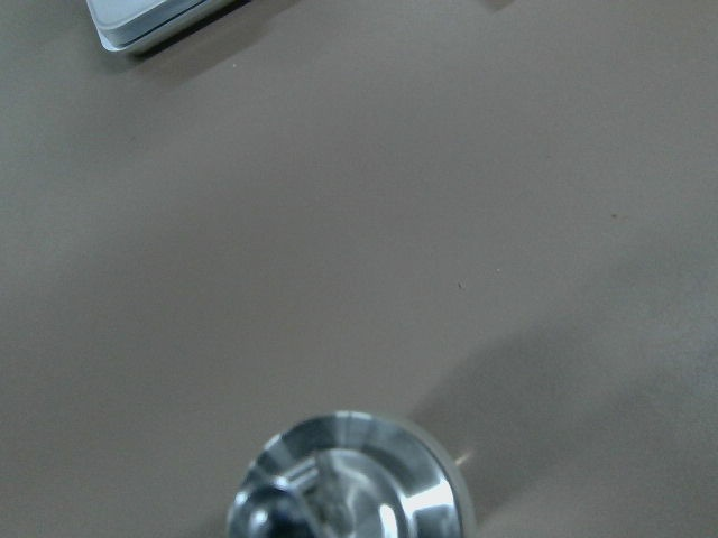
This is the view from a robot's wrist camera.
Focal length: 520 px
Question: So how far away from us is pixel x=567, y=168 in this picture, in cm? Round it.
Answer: Roughly 31 cm.

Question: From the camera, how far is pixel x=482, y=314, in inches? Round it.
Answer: I'd say 11 in.

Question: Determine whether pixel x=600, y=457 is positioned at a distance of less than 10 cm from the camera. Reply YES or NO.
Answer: NO

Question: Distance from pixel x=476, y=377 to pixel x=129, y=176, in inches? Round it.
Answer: Close to 11 in.

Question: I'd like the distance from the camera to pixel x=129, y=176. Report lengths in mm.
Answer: 389 mm or so.

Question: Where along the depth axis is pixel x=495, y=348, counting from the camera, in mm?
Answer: It's about 279 mm away.

